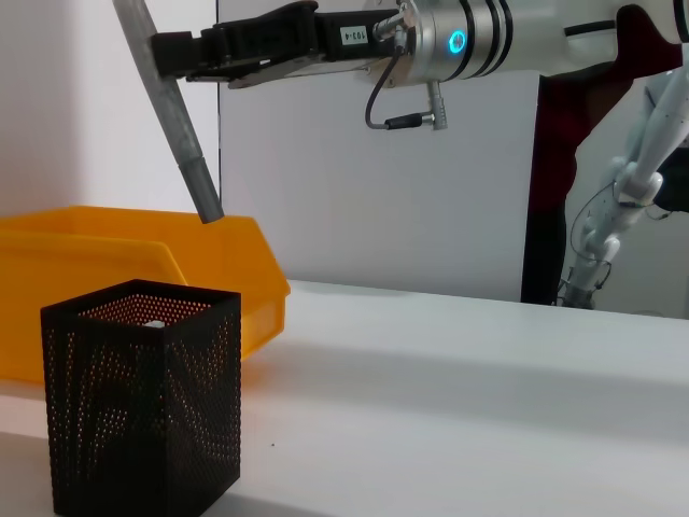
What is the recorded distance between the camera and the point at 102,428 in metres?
0.316

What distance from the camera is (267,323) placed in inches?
20.91

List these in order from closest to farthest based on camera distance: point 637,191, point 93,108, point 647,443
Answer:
1. point 647,443
2. point 93,108
3. point 637,191

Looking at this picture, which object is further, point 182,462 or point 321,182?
point 321,182

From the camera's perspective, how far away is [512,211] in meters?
0.805

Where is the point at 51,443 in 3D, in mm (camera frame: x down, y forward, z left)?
(91, 331, 143)

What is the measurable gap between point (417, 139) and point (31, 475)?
583 millimetres

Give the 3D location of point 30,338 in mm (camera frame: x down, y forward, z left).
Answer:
(58, 494, 229)

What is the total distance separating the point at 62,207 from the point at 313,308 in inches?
10.89

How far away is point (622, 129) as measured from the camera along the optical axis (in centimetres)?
209.5

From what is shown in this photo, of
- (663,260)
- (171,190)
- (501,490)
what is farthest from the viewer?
(663,260)

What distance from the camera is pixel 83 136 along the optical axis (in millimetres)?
629

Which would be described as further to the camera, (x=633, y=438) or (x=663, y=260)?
(x=663, y=260)

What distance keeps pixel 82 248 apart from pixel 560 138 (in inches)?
33.35

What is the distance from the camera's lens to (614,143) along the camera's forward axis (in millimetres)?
2108

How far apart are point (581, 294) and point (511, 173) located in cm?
130.3

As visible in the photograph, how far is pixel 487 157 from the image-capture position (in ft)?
2.620

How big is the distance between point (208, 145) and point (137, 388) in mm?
595

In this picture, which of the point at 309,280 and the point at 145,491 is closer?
the point at 145,491

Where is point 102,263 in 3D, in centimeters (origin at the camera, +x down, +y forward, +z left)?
(0.1, 45.3, 16.1)

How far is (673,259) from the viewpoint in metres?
2.092

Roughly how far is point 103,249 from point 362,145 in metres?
0.451

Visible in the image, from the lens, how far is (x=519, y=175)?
31.35 inches
